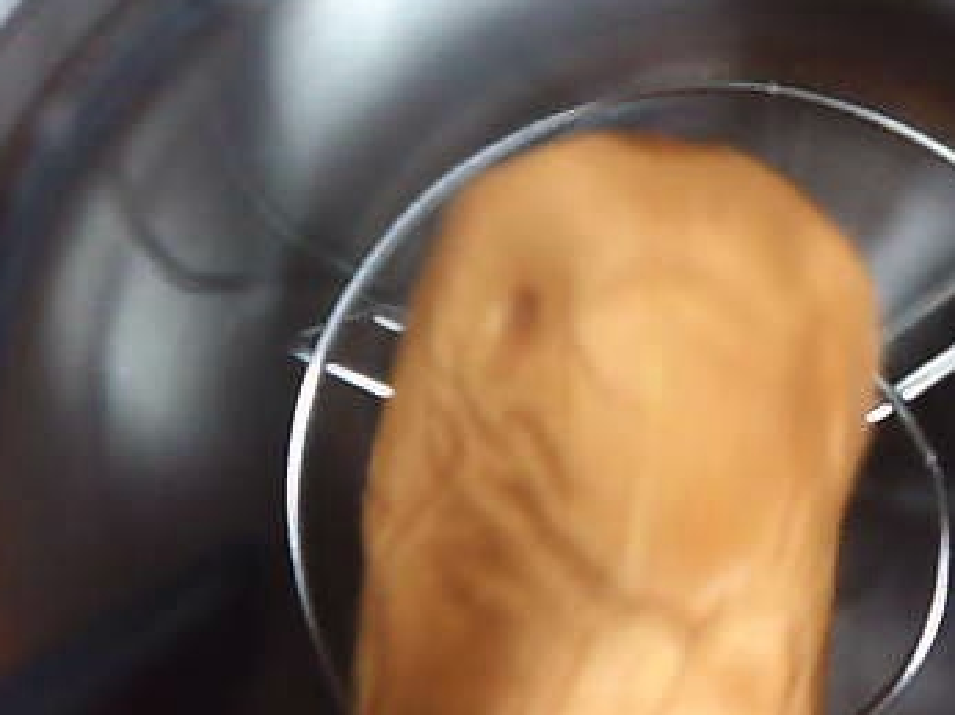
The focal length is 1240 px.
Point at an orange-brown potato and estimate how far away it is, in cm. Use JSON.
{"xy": [605, 525], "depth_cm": 10.7}
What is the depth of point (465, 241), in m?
0.115
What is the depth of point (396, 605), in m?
0.112
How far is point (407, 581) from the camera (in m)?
0.111
